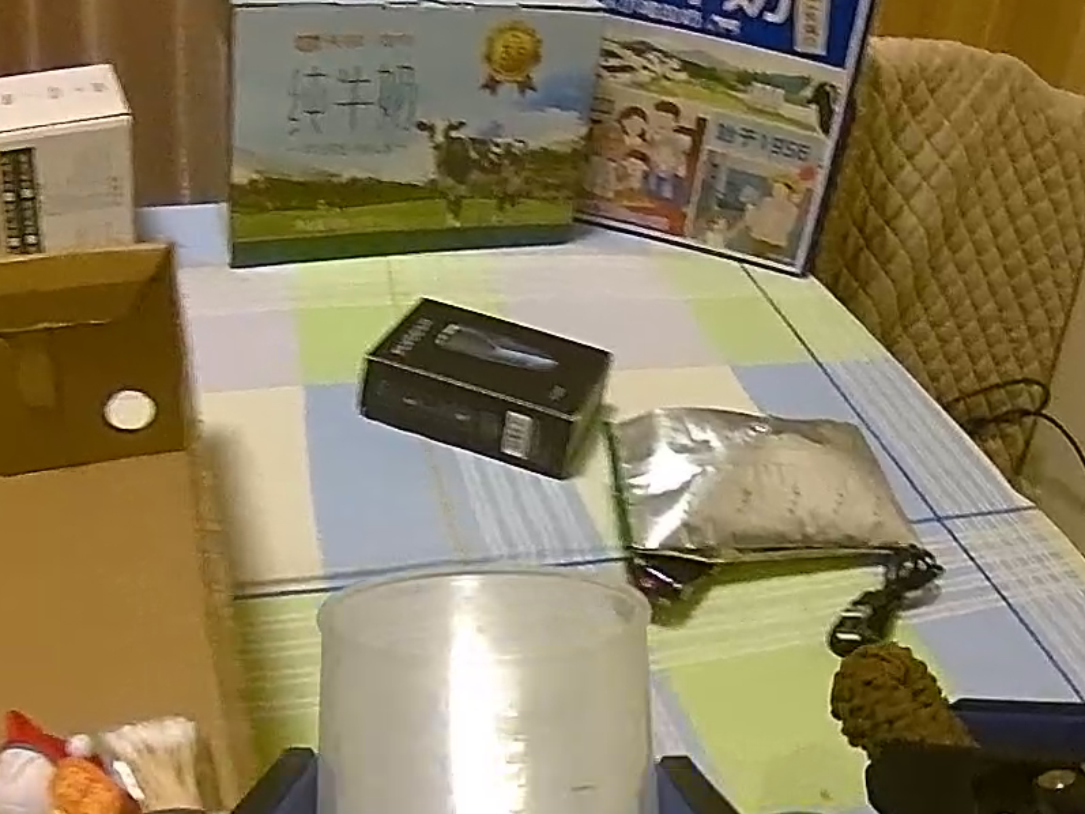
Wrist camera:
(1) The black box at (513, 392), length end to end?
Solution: 0.133 m
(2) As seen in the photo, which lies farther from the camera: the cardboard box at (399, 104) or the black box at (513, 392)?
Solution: The cardboard box
